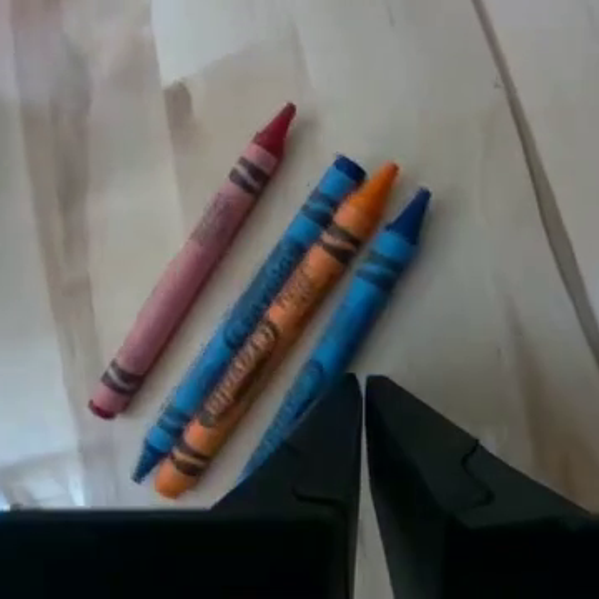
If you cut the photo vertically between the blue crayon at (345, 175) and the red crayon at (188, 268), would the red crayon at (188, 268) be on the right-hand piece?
No
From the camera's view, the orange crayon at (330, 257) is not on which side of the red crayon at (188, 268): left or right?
Left
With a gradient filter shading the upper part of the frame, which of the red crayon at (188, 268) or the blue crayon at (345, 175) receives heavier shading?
The blue crayon
